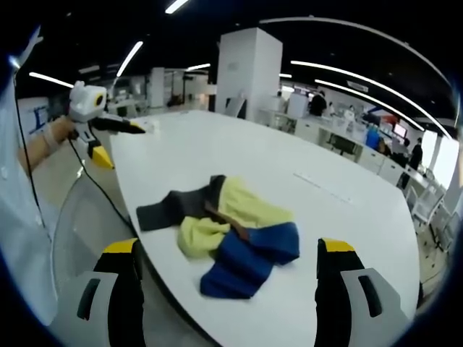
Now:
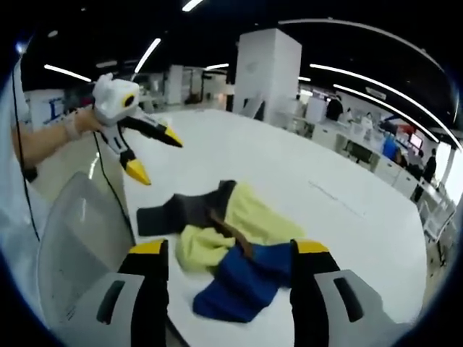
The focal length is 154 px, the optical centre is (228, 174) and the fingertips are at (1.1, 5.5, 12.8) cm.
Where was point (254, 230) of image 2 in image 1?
[246, 217]
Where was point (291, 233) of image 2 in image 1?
[280, 217]
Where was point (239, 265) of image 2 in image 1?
[236, 247]
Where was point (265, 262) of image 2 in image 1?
[259, 243]
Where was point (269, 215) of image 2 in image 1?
[258, 203]
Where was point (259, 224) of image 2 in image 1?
[250, 211]
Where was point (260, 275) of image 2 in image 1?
[257, 255]
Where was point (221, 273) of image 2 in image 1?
[220, 256]
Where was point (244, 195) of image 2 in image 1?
[233, 187]
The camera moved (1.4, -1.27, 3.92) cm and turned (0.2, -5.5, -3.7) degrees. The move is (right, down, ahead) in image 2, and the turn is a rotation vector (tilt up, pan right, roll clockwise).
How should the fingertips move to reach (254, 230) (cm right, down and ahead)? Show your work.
Match in image 1: (246, 217)
Lens distortion: too large to triangulate
Estimated depth ≈ 29.0 cm
Right of the camera ≈ 5.1 cm
Down from the camera ≈ 11.4 cm
From the fingertips = (right, down, depth) − fingertips = (5.1, 11.4, 29.0) − (1.1, 5.5, 12.8) = (4.0, 5.9, 16.2) cm
Between the fingers? no
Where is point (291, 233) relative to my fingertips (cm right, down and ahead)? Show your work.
Match in image 1: (280, 217)
Lens distortion: too large to triangulate
Estimated depth ≈ 26.3 cm
Right of the camera ≈ 12.2 cm
Down from the camera ≈ 11.5 cm
From the fingertips = (right, down, depth) − fingertips = (12.2, 11.5, 26.3) − (1.1, 5.5, 12.8) = (11.1, 6.0, 13.5) cm
Between the fingers? no
